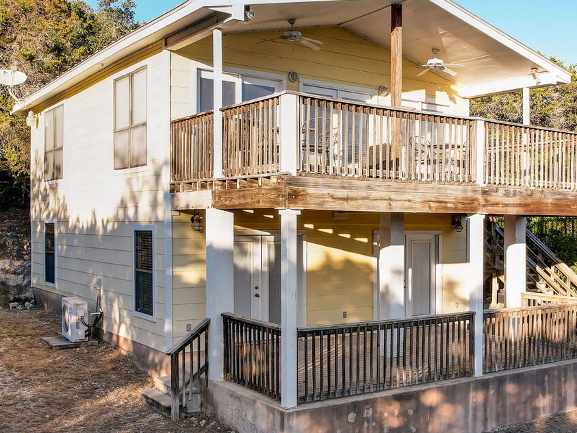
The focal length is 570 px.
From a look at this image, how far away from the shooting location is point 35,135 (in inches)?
655

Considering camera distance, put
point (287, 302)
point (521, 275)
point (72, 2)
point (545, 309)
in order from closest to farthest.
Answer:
point (287, 302), point (545, 309), point (521, 275), point (72, 2)

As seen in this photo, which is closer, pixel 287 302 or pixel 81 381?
pixel 287 302

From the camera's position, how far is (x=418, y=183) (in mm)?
7974

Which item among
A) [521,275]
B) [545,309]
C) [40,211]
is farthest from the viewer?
[40,211]

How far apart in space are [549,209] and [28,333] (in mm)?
11281

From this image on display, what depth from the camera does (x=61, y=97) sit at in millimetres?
14567

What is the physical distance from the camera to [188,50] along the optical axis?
9.65 m

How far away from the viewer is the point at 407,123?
778cm

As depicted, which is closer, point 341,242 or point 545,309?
point 545,309

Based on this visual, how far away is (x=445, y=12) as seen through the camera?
376 inches

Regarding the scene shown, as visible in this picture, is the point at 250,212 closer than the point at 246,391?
No

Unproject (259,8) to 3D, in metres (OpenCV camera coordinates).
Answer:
(-0.43, -3.15, 8.70)

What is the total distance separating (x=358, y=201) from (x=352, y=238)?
3.81m

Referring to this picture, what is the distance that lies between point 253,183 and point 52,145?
32.1ft

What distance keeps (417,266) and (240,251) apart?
424 cm

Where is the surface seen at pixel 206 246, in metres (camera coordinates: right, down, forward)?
(-1.18, 0.44, 8.47)

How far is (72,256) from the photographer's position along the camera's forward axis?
14.0 m

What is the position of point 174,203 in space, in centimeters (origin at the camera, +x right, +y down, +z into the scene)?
(-183, -22, 940)

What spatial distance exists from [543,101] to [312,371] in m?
24.3

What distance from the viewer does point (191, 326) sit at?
9.56 meters

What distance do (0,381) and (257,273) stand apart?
4.57 meters

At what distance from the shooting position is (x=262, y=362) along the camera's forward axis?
743 centimetres
